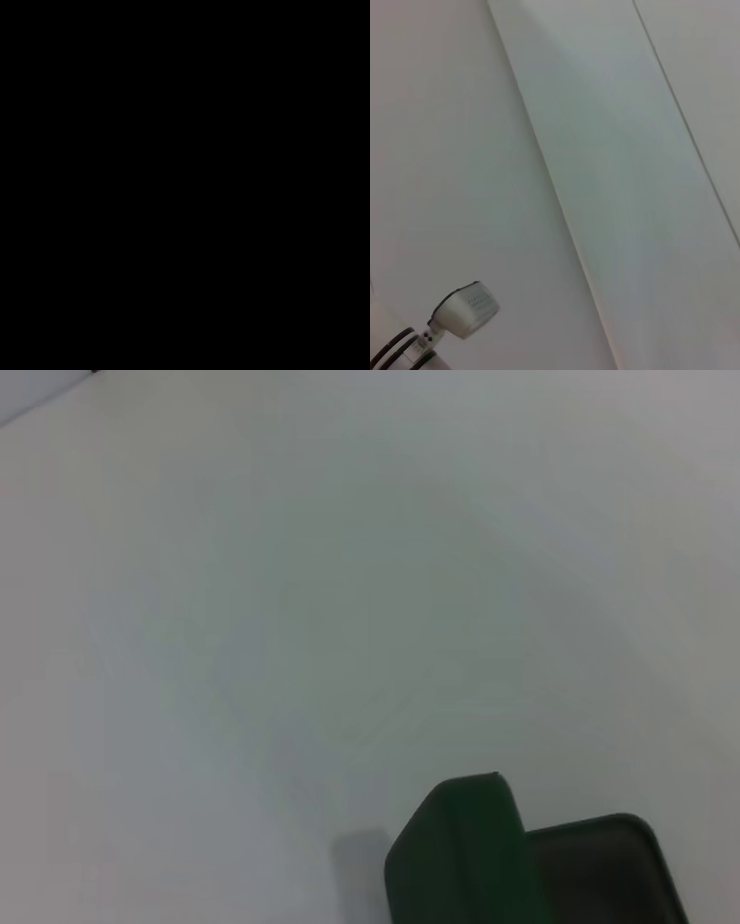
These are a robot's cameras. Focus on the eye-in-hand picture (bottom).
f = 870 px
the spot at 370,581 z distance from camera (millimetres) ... 298
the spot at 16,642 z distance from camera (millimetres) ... 281
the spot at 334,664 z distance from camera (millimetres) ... 281
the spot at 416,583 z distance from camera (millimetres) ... 299
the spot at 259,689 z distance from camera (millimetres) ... 275
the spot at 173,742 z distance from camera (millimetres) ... 264
